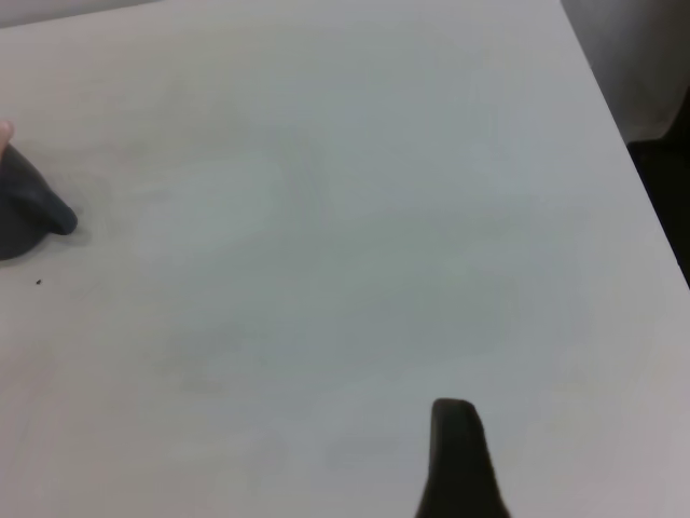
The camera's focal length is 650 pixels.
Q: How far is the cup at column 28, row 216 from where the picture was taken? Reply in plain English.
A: Approximately 53.5 cm.
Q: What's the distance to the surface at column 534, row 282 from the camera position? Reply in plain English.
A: 51.0 cm or so.
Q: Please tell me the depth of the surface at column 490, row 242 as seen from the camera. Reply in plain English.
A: Somewhere near 53.0 cm.
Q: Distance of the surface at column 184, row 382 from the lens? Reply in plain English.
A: Looks like 49.2 cm.
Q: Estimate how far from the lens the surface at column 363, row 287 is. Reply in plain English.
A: About 52.0 cm.
